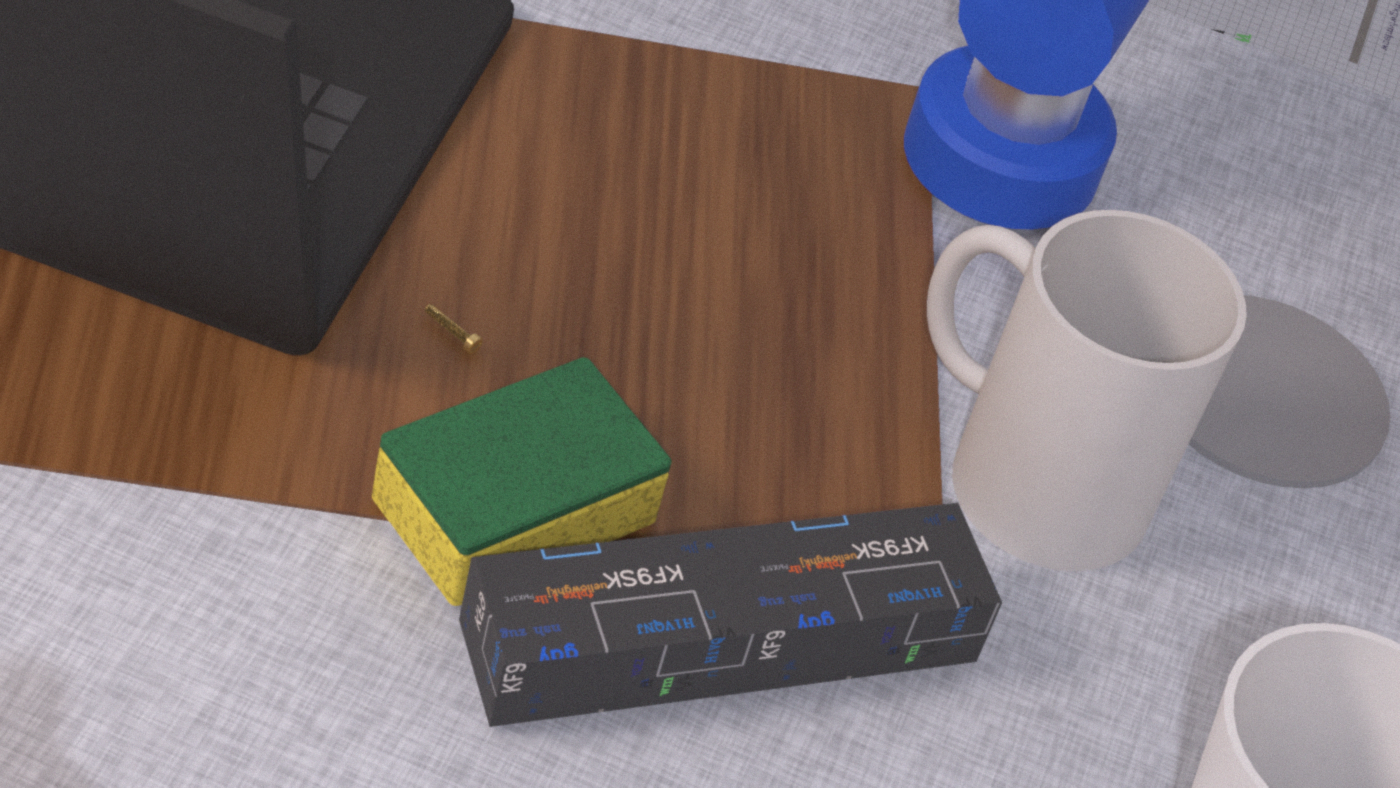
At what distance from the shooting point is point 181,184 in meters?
0.915

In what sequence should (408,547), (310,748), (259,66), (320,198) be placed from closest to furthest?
(259,66), (310,748), (408,547), (320,198)

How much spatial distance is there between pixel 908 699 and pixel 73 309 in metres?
0.333

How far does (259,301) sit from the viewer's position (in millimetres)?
970

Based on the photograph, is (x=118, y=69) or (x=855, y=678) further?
(x=855, y=678)

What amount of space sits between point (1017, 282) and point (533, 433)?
0.248 metres

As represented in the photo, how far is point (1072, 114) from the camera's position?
43.32 inches

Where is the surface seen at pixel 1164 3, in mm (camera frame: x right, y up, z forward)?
(396, 333, 2334)

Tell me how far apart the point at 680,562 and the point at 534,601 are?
0.054 meters

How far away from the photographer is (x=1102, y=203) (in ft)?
3.757

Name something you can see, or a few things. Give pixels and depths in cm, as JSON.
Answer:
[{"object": "mug", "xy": [1078, 405], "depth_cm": 94.3}, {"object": "sponge", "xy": [519, 473], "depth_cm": 93.7}]

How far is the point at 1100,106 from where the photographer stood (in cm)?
112.9

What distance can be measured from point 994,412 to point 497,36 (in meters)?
0.284

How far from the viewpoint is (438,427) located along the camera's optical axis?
944 mm

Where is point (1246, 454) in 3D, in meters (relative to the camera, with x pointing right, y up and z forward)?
(0.211, -0.023, 1.056)

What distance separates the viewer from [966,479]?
1.008 meters

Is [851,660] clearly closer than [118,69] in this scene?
No

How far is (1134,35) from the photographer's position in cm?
122.6
